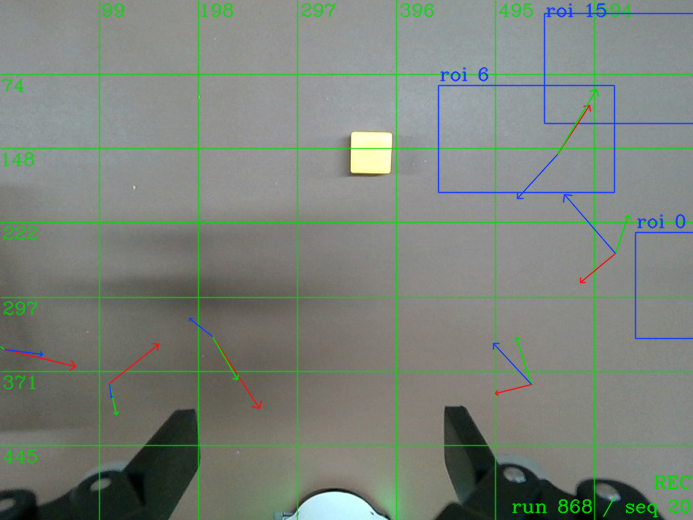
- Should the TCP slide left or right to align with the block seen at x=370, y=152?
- right
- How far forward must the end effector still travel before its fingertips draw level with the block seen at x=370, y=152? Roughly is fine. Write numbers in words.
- thirty-eight centimetres
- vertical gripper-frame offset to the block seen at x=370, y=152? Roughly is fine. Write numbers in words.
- up by fifteen centimetres
